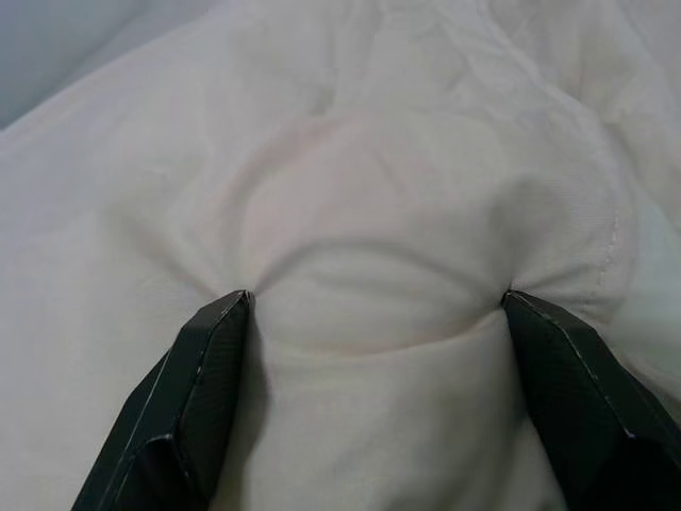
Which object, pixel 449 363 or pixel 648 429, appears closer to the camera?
pixel 648 429

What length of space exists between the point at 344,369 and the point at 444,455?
2.4cm

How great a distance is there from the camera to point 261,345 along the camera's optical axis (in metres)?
0.098

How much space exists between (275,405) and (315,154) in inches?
2.56

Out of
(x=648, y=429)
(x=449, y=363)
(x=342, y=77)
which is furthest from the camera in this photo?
(x=342, y=77)

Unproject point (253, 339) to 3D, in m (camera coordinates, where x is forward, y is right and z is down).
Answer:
(0.100, -0.020, 0.020)

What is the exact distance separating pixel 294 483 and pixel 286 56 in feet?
0.471

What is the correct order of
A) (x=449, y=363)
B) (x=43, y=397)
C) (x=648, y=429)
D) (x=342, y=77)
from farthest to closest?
1. (x=342, y=77)
2. (x=43, y=397)
3. (x=449, y=363)
4. (x=648, y=429)

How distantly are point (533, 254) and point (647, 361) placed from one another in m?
0.033

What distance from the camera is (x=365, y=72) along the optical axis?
146 millimetres

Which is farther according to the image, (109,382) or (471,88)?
(471,88)

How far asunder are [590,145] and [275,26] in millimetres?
121

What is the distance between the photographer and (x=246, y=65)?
0.525 feet

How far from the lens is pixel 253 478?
0.079 m

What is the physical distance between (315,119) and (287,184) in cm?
2.5

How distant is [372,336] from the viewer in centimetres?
9.0

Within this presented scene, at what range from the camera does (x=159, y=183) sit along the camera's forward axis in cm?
13.6

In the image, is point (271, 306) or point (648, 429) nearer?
point (648, 429)

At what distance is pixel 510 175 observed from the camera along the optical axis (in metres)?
0.104

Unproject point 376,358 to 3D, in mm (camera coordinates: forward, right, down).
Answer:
(87, 7, 22)

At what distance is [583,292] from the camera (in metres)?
0.101

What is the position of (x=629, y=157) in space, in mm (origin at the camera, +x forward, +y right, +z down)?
(114, 77, -25)

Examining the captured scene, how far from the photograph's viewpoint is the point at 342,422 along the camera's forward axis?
80 millimetres
